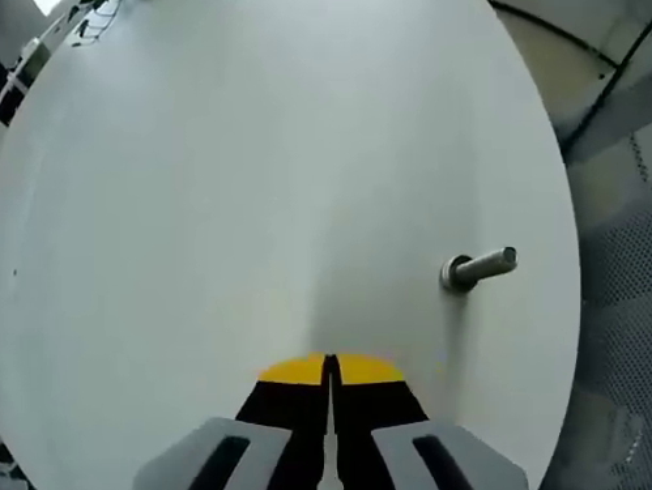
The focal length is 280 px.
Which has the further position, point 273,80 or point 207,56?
point 207,56

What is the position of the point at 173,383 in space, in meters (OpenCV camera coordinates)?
(-0.102, 0.094, 0.148)

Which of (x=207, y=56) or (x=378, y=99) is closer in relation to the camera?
(x=378, y=99)

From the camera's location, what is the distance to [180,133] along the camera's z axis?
0.191 m

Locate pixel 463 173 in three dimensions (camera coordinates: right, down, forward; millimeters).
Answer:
(90, -46, 161)

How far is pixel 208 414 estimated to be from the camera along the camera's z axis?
0.142 meters

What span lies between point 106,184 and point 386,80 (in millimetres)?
259

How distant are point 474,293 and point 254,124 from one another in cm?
18.6

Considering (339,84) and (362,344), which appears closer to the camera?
(362,344)

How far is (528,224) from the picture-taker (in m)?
0.149

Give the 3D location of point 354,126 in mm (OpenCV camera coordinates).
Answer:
(20, -81, 175)

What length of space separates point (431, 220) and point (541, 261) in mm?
85

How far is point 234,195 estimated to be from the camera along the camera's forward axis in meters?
0.172

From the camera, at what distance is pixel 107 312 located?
0.163 m

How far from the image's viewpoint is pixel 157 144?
0.192m

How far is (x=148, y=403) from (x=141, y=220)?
13.8 centimetres

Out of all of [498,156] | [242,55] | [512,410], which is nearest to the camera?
[512,410]

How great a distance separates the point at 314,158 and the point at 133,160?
16.4cm

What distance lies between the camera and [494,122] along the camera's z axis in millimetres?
167

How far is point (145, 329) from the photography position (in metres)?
0.158

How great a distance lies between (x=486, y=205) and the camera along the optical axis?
0.154 m

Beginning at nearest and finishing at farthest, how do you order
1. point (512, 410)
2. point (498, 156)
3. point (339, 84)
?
point (512, 410) < point (498, 156) < point (339, 84)

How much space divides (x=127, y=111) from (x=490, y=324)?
36.6 centimetres
